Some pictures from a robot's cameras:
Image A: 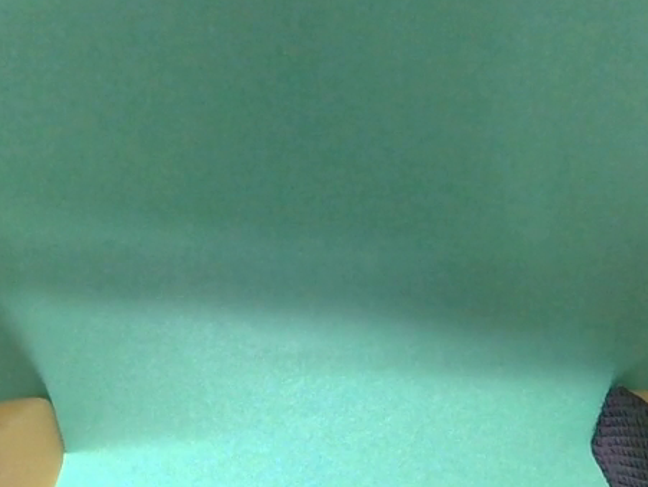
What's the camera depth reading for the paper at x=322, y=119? 0.070 meters
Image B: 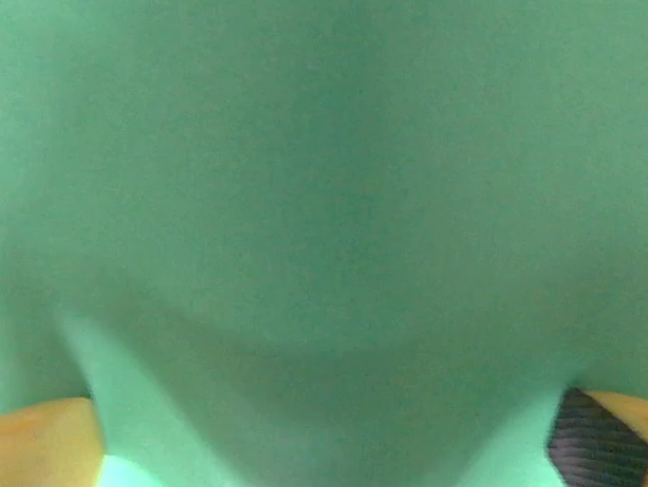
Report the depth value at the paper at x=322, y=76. 0.069 meters
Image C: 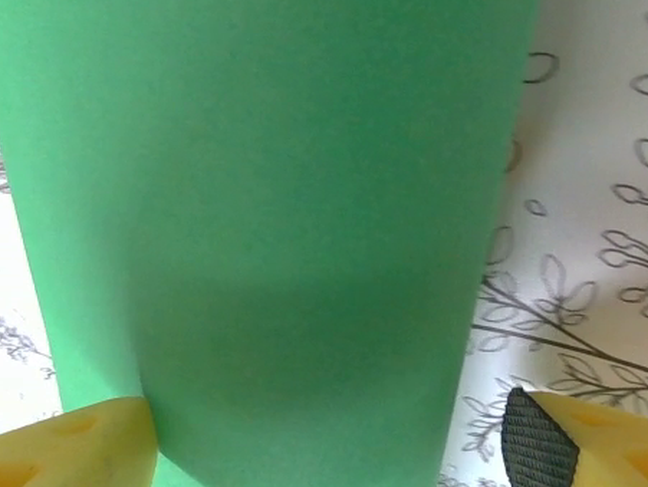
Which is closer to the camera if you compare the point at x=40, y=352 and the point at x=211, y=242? the point at x=211, y=242
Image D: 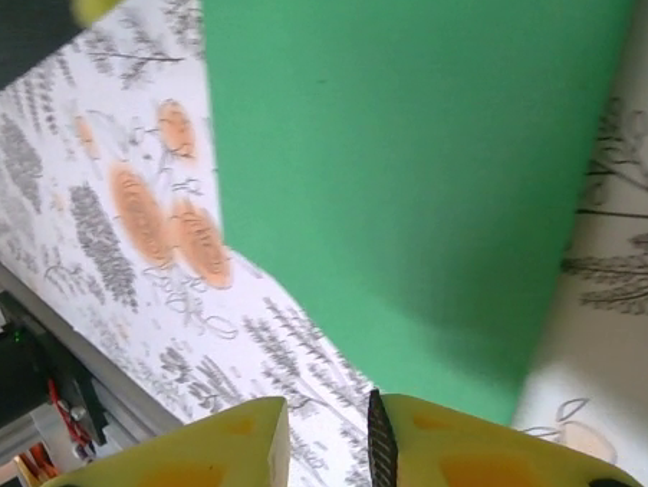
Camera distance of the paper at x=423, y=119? 0.095 meters
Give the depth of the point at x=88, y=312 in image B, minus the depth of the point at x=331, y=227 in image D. -0.041 meters
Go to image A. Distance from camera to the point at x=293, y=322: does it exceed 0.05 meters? yes
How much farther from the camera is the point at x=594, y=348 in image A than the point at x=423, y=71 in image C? 0.026 meters
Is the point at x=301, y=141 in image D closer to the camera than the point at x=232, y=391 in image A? no
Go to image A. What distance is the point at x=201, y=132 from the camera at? 0.071 meters
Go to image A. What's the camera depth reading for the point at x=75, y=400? 0.091 meters
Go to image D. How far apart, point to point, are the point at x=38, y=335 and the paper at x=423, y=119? 0.429 meters
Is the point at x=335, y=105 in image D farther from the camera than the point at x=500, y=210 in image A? yes
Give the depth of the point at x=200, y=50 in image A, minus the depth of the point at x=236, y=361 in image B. -0.022 meters
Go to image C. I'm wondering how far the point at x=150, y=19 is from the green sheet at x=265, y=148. 0.020 meters
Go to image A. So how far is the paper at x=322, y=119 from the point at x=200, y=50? 0.017 meters
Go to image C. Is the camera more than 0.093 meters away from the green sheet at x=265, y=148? no
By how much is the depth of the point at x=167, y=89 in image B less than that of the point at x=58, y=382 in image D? 0.369 meters
